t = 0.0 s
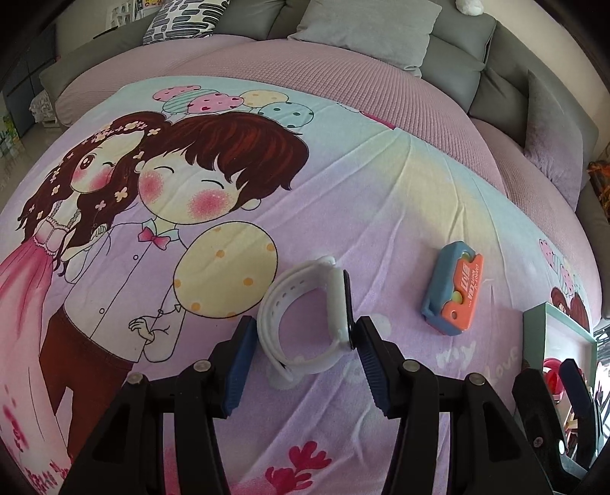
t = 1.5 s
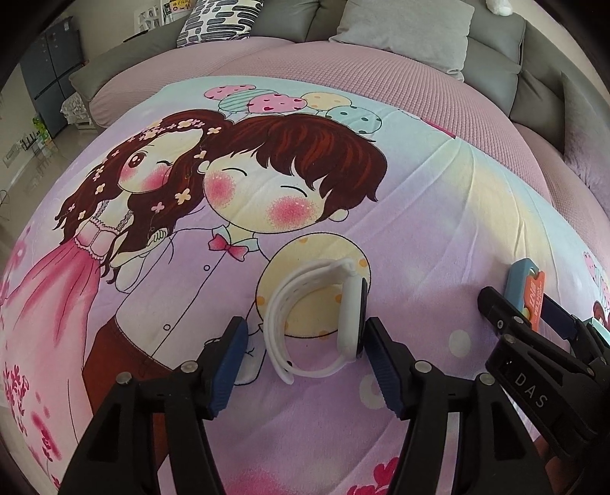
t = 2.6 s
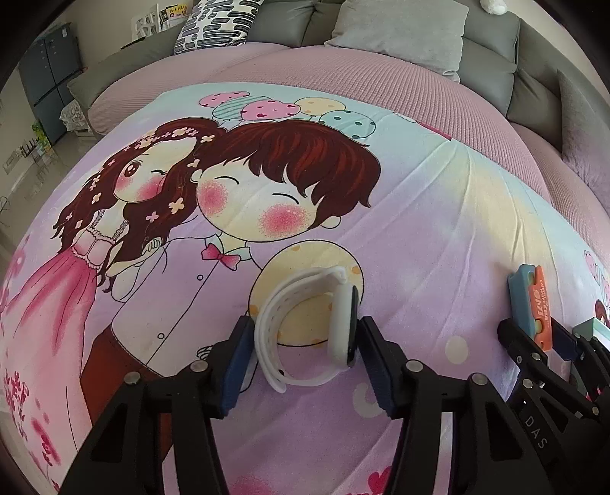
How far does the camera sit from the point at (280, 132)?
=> About 0.189 metres
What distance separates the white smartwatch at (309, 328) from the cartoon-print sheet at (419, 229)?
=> About 0.100 metres
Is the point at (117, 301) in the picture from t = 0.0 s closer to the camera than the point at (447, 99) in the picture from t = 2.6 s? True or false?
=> True
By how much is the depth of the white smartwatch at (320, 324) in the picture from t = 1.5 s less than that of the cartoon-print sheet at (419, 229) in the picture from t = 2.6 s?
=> 0.026 metres
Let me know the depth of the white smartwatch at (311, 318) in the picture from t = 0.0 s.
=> About 0.130 metres
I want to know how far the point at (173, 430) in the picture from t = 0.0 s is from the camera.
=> About 0.087 metres
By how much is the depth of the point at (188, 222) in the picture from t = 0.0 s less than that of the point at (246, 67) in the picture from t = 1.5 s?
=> 0.186 metres
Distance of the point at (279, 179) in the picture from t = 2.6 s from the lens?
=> About 0.161 metres
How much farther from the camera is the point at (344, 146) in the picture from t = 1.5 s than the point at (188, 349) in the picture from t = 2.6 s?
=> 0.068 metres
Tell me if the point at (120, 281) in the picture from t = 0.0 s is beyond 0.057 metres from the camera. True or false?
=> True
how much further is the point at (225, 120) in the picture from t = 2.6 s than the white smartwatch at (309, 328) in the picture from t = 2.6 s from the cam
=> About 0.079 metres
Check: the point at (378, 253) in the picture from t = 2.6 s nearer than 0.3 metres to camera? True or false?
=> True
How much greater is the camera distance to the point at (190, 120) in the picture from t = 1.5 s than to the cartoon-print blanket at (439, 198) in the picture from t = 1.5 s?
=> About 0.031 metres
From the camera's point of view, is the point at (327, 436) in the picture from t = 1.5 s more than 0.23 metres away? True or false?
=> False
